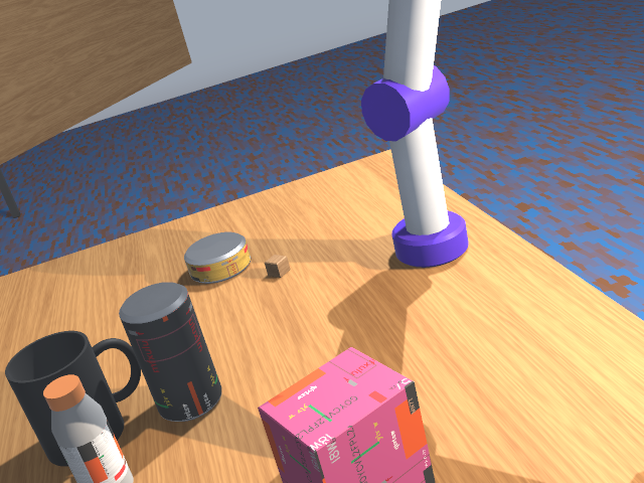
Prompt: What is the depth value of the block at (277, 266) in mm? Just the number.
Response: 882

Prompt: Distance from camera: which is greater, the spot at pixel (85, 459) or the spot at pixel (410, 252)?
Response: spot at pixel (410, 252)

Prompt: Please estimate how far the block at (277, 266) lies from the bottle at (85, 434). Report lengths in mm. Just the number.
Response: 367

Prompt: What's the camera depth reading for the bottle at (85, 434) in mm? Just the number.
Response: 565

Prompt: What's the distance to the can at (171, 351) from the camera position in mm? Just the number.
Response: 638

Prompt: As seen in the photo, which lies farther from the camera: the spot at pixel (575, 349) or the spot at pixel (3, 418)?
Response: spot at pixel (3, 418)

